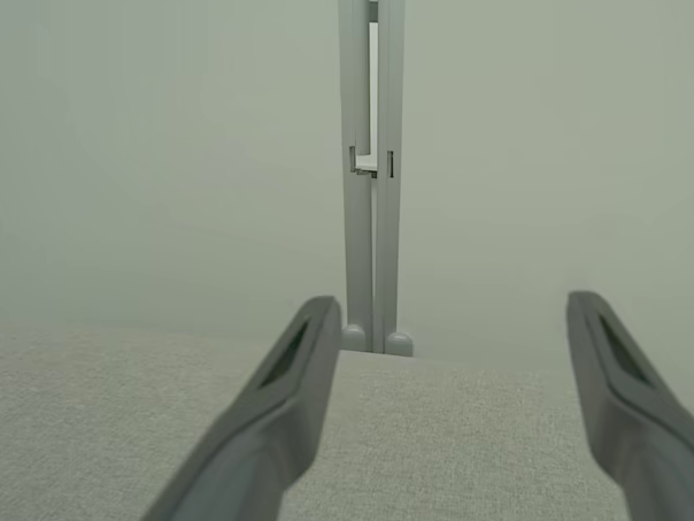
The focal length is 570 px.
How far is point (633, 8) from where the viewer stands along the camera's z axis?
2.023 ft

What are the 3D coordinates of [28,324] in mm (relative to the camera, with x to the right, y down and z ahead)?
(-308, 64, 603)

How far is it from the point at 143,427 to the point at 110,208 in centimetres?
56.1

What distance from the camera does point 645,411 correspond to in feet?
0.24

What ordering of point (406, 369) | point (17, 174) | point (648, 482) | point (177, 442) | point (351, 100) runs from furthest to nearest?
point (17, 174) > point (351, 100) > point (406, 369) > point (177, 442) > point (648, 482)

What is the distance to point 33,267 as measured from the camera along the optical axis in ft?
3.17

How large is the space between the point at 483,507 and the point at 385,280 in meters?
0.51

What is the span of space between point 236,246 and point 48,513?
1.817ft

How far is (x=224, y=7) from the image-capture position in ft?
2.48

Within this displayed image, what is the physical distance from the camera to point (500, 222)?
2.423 feet

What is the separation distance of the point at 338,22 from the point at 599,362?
71.4cm

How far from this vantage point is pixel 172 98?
0.81 m

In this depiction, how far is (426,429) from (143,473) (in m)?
0.18

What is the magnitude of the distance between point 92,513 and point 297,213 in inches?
21.12

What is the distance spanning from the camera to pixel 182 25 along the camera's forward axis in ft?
2.55

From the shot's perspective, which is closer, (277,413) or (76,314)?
(277,413)

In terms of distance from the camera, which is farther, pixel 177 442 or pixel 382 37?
pixel 382 37

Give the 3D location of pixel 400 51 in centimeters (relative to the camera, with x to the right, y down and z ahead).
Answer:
(6.9, -26.0, 70.6)

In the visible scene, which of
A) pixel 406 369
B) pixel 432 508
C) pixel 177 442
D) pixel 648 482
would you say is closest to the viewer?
pixel 648 482

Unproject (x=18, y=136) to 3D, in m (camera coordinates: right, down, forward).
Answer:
(-0.469, -0.179, 0.892)

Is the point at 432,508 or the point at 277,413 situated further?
the point at 432,508

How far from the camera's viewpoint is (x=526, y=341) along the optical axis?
30.77 inches

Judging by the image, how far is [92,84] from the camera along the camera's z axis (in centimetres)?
83.7
